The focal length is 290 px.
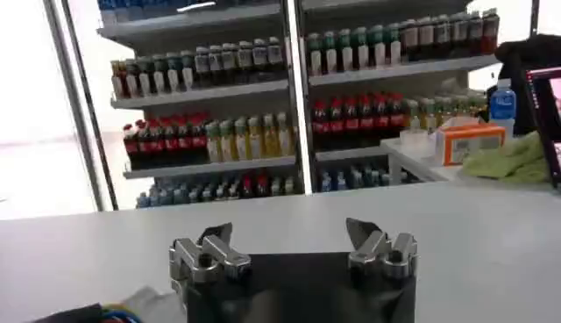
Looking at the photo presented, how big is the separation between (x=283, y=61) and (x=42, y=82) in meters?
1.881

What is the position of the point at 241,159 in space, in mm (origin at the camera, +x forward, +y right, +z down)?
(1435, -209, -38)

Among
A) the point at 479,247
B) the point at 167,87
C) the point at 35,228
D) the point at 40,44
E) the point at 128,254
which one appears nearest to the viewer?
the point at 479,247

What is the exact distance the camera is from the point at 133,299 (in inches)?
14.28

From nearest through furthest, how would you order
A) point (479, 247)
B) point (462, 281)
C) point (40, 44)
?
point (462, 281) → point (479, 247) → point (40, 44)

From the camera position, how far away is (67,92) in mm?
2037

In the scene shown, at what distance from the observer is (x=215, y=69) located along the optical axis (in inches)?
54.73

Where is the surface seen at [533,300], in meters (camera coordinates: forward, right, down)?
(0.301, 0.261, 0.139)

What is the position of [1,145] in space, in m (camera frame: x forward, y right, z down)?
(2.201, -2.162, -0.166)

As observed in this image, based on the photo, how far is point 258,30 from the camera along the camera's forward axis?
5.135ft

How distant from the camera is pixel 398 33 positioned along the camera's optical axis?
1311 mm

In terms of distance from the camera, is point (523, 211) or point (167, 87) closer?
point (523, 211)

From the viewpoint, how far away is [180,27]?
1379 mm

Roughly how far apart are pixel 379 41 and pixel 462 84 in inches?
25.61

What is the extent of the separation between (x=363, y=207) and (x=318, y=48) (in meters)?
1.004

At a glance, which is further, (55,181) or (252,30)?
(55,181)

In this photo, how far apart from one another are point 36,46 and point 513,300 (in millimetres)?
2793

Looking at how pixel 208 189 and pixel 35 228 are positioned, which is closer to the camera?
pixel 35 228

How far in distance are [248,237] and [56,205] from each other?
2.524 metres

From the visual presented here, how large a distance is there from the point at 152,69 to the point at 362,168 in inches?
46.12

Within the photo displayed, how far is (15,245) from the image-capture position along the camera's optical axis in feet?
1.886

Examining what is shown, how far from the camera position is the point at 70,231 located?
0.614m

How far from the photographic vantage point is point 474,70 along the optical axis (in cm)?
157.4
